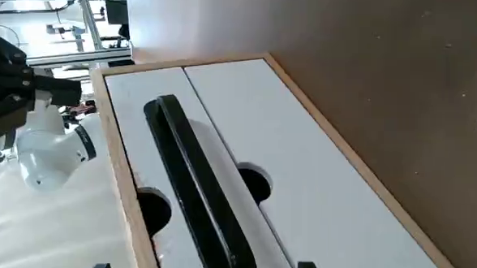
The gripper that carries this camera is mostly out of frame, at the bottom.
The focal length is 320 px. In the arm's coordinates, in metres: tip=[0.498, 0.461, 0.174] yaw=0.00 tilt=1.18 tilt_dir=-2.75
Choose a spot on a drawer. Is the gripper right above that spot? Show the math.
Drawer: pixel (159, 120)
Where the gripper would land: (441, 182)
Offset right in the image ≈ -0.142 m
Offset up in the image ≈ 0.024 m
Image right, in the arm's axes = (cos(yaw), sin(yaw)) = (cos(0.00), sin(0.00)) = (1.000, 0.000)
Image up, in the arm's axes = (-sin(yaw), cos(yaw)) = (0.000, 1.000)
Move = offset right × image right + offset up × image up = -0.142 × (1.000, 0.000) + 0.024 × (0.000, 1.000) = (-0.142, 0.024) m
Target = tip + move = (0.498, 0.461) + (-0.142, 0.024) = (0.356, 0.485) m
Length of the move = √((-0.142)² + 0.024²) = 0.144 m
Lined up (within 0.02 m)? 0.144 ≥ 0.02, so no
